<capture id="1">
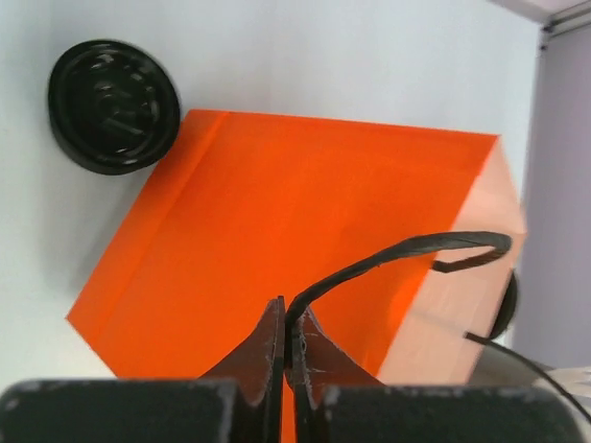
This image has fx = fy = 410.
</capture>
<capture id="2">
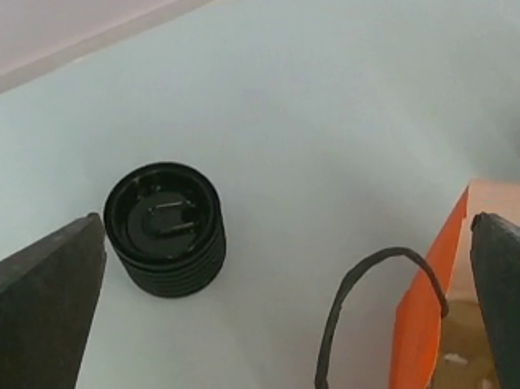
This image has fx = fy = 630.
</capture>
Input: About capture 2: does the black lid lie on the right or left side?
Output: left
